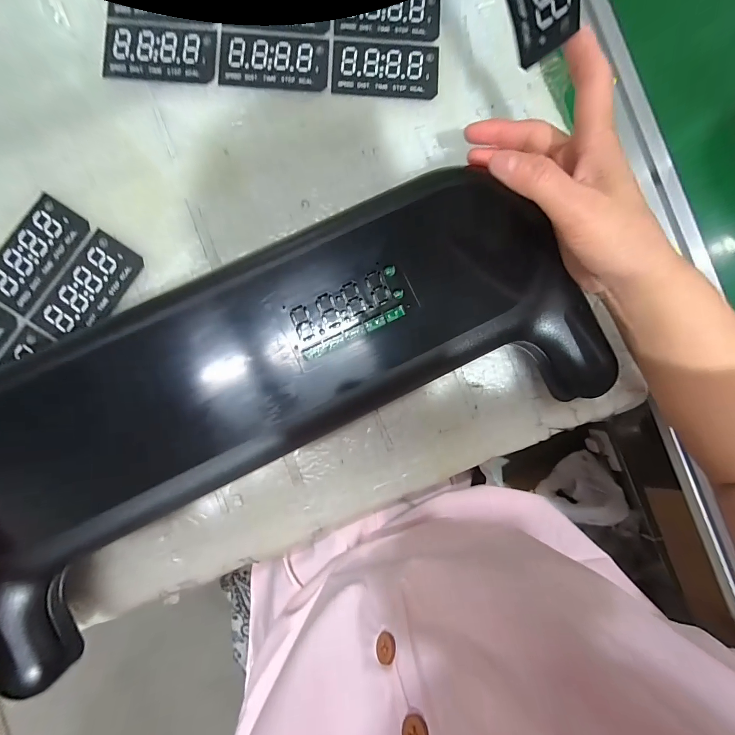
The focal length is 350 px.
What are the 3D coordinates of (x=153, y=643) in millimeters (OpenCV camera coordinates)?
(-760, 978, 1231)

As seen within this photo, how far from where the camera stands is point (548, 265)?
0.25 metres

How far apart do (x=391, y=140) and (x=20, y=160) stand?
1.014ft

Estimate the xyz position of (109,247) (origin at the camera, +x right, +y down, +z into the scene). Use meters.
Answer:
(-0.211, -0.099, 0.285)

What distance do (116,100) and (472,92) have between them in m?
0.30

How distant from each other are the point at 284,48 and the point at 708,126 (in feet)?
1.33

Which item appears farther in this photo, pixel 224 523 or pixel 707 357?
pixel 224 523

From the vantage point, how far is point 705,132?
1.103 ft

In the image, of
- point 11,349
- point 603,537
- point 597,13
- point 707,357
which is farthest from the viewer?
point 603,537

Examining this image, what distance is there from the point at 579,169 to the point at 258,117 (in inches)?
9.99

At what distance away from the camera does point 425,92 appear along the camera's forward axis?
0.30 metres

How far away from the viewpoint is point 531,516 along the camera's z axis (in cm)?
29.4

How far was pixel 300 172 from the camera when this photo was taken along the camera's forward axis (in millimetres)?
294

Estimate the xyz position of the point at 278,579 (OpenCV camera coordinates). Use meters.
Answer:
(-0.085, 0.203, 0.332)

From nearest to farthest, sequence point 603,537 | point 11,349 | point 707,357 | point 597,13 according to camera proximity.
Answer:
point 707,357, point 11,349, point 597,13, point 603,537

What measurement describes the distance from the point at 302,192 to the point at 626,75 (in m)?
0.32

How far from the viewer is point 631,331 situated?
0.23m

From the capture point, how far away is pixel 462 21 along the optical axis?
306 millimetres

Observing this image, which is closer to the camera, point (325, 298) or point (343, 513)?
point (325, 298)

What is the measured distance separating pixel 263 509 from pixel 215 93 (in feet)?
1.16

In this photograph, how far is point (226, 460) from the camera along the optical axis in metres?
0.23

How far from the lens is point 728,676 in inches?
5.02

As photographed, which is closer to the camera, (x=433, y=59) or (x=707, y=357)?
(x=707, y=357)
